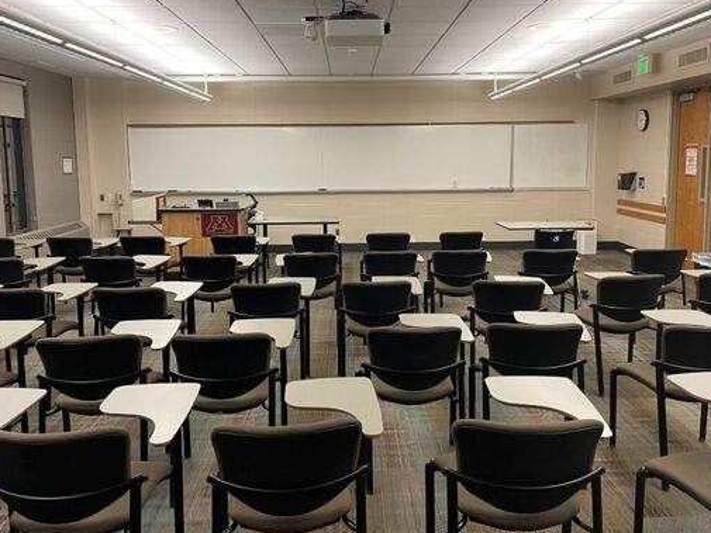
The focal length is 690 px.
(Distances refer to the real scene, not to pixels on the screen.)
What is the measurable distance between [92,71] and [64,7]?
461cm

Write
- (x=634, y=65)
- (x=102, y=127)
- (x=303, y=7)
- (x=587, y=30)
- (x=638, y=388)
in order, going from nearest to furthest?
(x=638, y=388) < (x=303, y=7) < (x=587, y=30) < (x=634, y=65) < (x=102, y=127)

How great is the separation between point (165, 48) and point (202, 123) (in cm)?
337

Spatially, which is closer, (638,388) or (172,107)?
(638,388)

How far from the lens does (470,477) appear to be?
2230mm

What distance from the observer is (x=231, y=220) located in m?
9.39

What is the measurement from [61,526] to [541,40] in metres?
7.86

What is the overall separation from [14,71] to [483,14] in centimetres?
681

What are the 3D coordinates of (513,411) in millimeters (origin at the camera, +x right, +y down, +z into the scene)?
(1033, 950, 4491)

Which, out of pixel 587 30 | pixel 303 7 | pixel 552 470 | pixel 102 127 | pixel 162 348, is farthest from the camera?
pixel 102 127

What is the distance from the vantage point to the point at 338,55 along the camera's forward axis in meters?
9.45

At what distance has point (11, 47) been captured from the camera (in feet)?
28.0

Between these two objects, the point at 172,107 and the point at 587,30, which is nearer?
the point at 587,30

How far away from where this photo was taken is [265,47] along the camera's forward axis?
343 inches

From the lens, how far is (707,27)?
750 centimetres

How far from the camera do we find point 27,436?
7.02ft

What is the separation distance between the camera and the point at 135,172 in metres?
12.3

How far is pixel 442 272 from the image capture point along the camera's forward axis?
632cm

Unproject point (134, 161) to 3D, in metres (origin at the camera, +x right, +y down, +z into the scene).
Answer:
(-3.93, -1.88, 12.26)

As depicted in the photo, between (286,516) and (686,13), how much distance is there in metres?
4.83

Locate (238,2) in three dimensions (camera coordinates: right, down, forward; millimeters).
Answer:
(-1057, -2396, 6224)

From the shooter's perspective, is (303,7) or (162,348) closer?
(162,348)

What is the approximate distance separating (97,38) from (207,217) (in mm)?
2584
